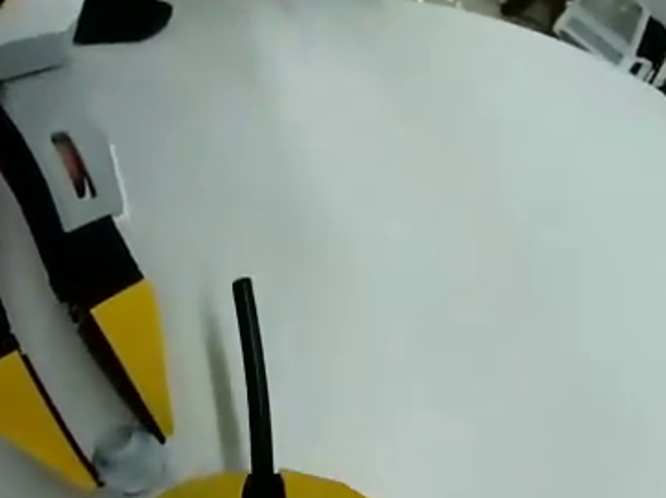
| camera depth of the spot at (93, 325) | 0.095 m |
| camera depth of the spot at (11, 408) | 0.068 m |
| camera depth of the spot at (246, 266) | 0.165 m |
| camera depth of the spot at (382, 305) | 0.168 m |
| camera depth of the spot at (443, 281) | 0.182 m |
